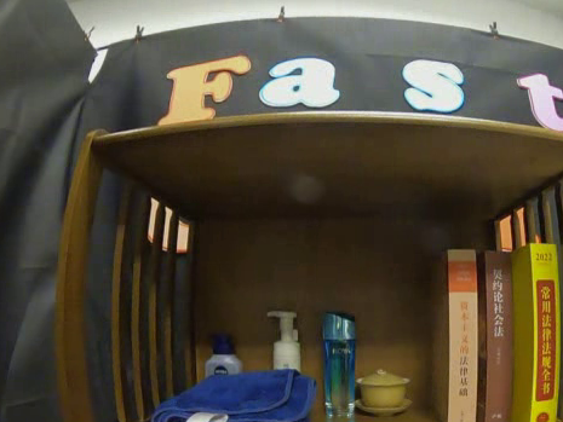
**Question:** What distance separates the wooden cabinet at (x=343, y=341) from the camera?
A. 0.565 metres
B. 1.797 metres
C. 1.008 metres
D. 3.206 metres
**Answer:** A

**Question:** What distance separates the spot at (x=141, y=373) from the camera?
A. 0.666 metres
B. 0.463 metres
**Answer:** B

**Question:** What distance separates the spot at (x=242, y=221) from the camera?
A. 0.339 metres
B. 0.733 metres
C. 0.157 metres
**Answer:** B

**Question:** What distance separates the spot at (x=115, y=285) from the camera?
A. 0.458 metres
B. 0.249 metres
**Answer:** A

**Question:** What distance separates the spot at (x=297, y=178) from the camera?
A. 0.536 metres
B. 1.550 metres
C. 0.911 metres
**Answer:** A

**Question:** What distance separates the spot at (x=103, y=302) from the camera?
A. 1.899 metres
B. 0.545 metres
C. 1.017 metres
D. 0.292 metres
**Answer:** C

